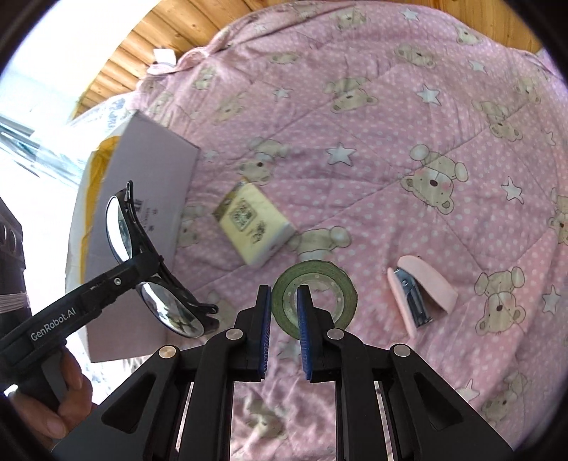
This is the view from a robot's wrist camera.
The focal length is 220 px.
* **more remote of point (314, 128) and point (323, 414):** point (314, 128)
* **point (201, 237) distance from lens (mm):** 253
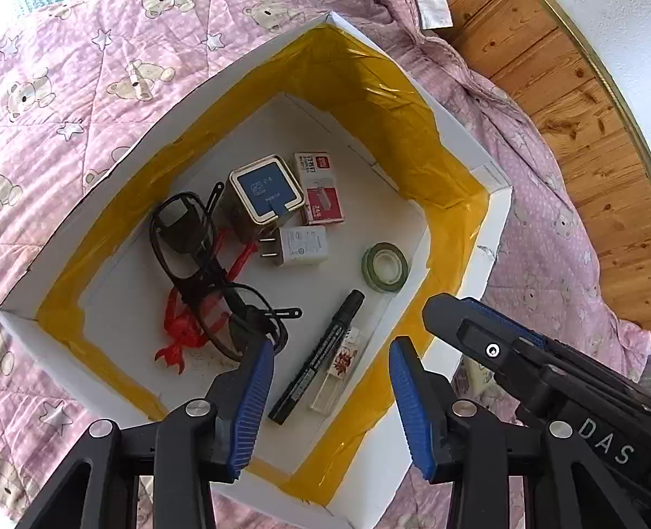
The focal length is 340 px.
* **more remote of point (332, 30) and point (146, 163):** point (332, 30)
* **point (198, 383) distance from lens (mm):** 237
